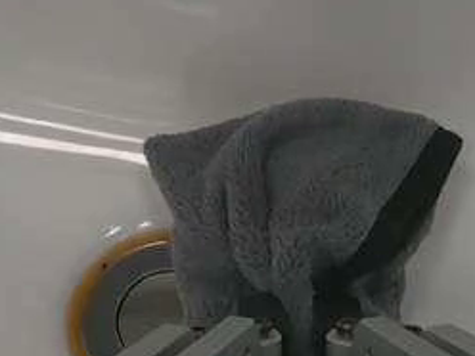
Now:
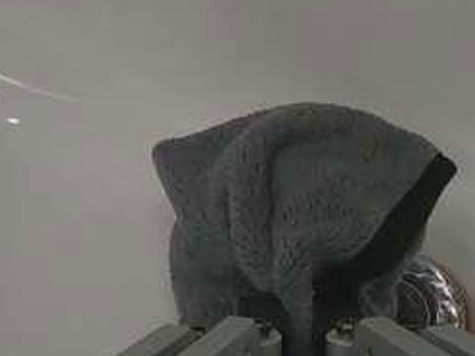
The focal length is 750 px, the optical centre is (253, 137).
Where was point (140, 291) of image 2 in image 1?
out of view
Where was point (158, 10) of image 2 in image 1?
out of view
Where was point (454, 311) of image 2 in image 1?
hidden
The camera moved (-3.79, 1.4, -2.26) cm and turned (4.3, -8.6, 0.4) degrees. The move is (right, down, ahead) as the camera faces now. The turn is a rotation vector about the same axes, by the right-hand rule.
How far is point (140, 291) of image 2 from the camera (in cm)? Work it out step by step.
Match in image 1: out of view, so can't triangulate
Estimated depth ≈ 28.9 cm
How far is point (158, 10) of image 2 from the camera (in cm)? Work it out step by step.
Match in image 1: out of view, so can't triangulate
Estimated depth ≈ 29.3 cm
